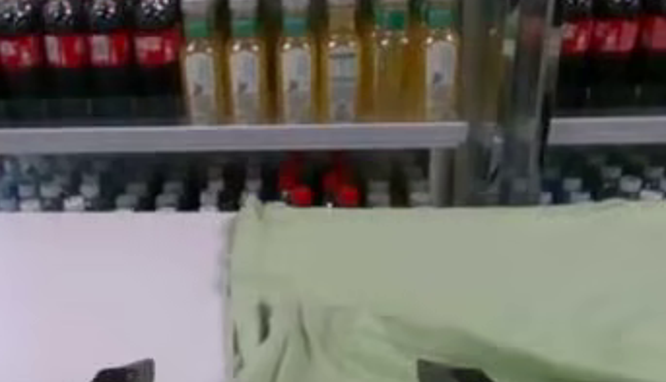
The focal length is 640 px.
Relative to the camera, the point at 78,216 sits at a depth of 45.7 cm.
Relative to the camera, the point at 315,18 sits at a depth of 100.3 cm.
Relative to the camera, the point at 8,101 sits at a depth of 97.0 cm.
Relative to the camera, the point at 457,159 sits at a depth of 104.4 cm.
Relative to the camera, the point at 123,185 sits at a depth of 116.2 cm.
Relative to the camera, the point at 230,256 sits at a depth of 40.7 cm.
